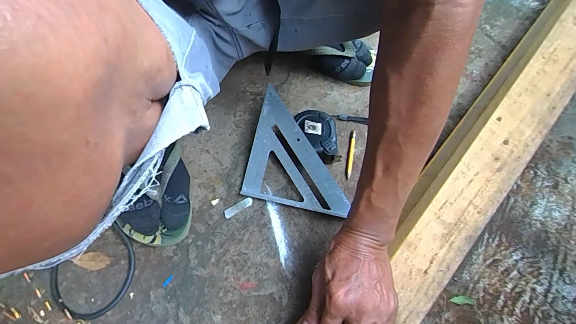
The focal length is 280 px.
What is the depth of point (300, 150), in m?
0.418
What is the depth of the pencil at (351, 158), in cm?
46.0
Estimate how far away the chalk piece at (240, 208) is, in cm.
41.6
